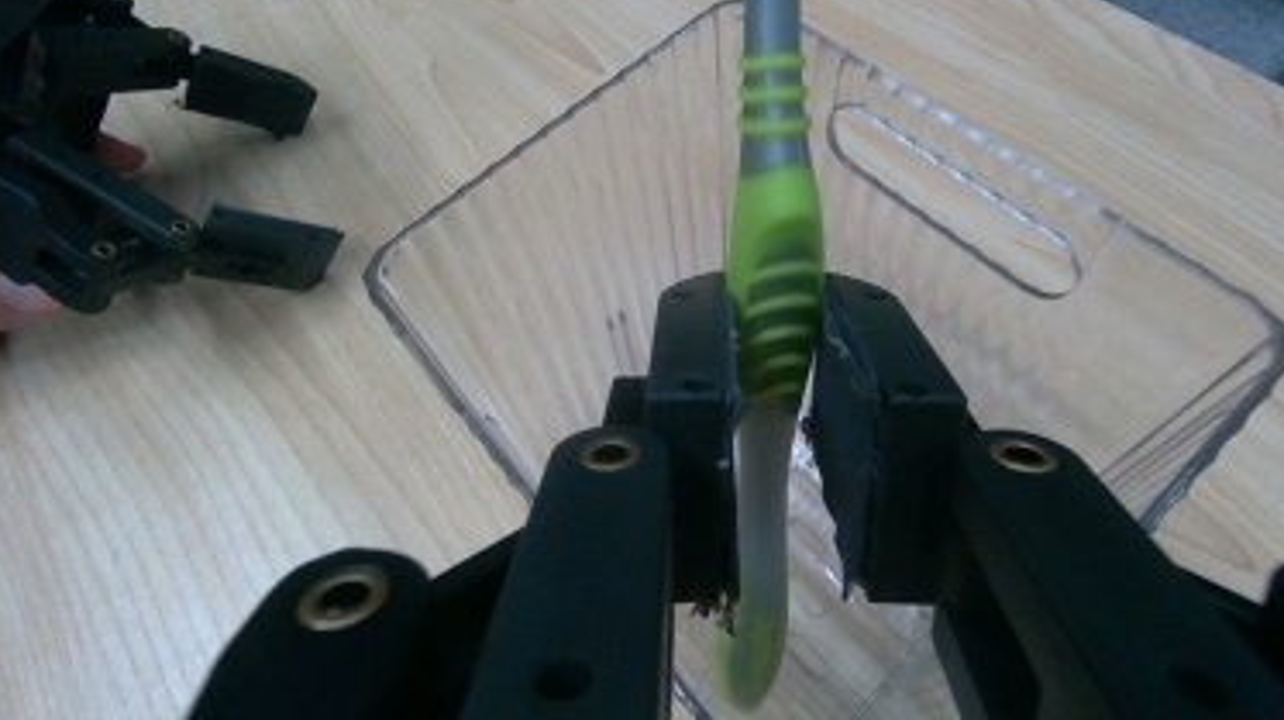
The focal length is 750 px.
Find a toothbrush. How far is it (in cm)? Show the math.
Pixel: (776, 263)
Opposite edges: (734, 300), (816, 302)
Size in pixels = √((816 − 734)² + (302 − 300)²) = 82 px
Physical size ≈ 1.1 cm
Depth = focal length × physical size ÷ size in pixels = 750 × 1.1 ÷ 82 = 10.1 cm
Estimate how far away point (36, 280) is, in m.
0.193
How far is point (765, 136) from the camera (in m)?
0.094
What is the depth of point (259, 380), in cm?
23.5
